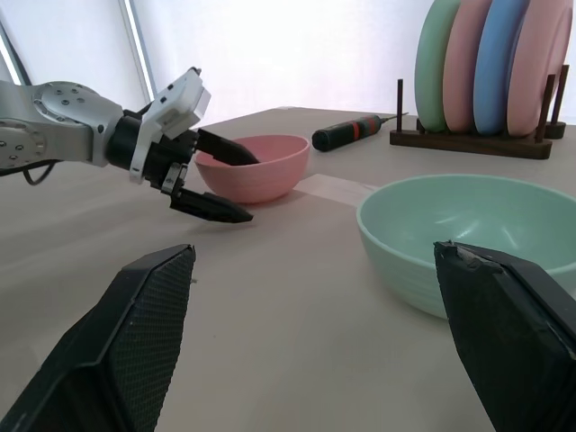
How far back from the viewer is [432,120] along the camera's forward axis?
0.499 m

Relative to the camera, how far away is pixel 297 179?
39.0cm

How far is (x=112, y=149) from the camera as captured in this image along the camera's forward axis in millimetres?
305

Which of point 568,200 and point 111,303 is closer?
point 111,303

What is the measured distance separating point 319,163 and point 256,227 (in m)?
0.202

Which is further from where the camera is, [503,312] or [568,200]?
[568,200]

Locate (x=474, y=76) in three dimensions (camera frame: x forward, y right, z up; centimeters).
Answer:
(43.2, 23.5, 17.0)

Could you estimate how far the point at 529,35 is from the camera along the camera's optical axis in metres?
0.373

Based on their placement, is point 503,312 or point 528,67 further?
point 528,67

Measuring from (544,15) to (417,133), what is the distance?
202 mm

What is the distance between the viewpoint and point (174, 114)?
0.282 metres

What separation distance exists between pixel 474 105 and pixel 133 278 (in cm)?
48.5

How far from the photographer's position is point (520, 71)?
390 millimetres

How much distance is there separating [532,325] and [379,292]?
0.180 meters

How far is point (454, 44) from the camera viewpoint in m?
0.420

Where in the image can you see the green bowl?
(468, 238)

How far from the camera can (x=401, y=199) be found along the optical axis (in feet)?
0.866

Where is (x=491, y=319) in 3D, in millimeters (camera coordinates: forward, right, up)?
(71, 42, -21)
